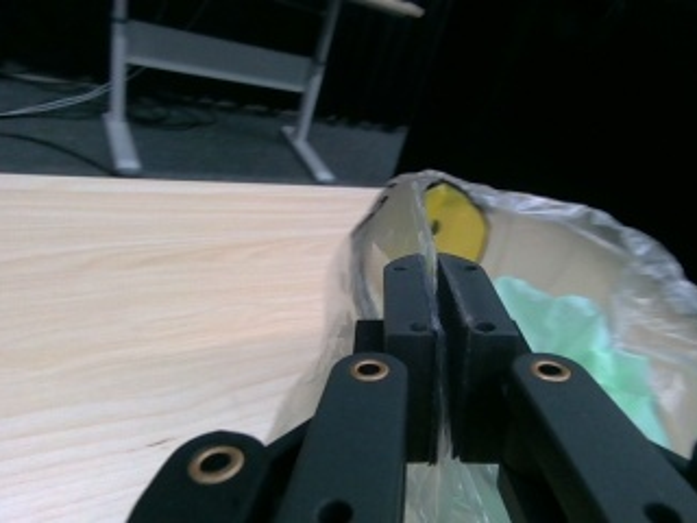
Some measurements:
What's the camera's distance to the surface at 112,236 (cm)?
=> about 35.7cm
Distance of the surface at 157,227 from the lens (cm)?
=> about 38.0cm
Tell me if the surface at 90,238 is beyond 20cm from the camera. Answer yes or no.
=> yes
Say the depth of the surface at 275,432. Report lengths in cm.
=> about 26.5cm
